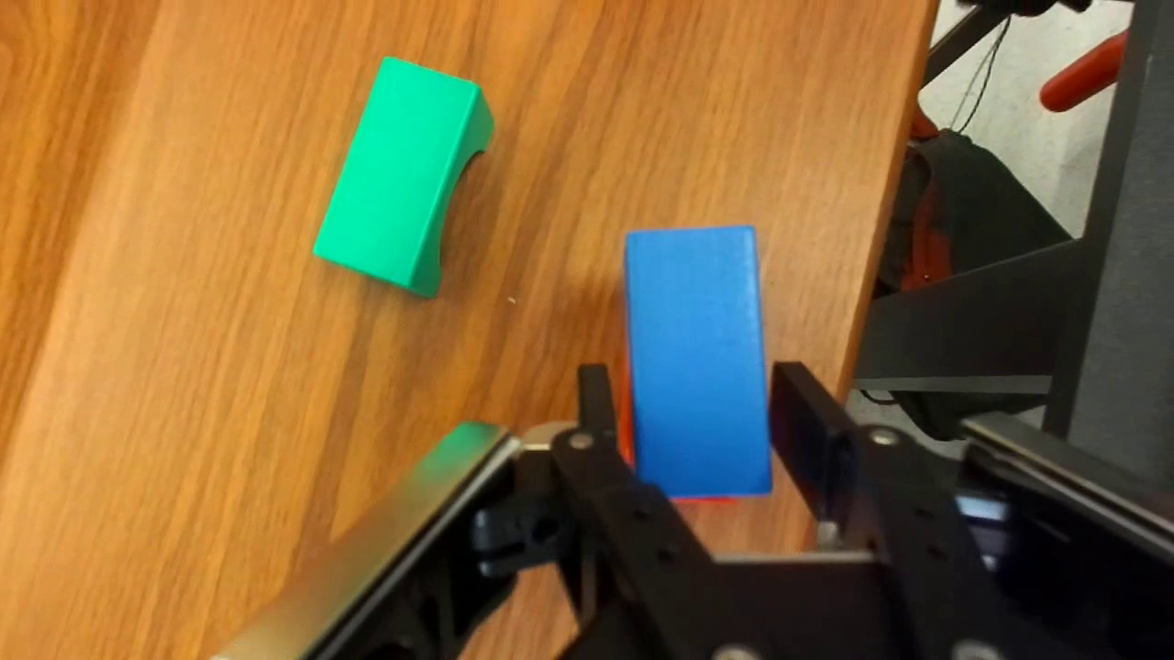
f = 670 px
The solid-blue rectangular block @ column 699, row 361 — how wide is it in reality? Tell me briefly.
Approximately 31 mm.
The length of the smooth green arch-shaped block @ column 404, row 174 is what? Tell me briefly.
Somewhere around 61 mm.
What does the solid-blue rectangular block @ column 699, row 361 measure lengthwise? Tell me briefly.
Roughly 61 mm.
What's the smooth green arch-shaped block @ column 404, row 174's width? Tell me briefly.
Around 31 mm, I'd say.
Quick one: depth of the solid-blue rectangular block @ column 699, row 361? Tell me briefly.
About 153 mm.
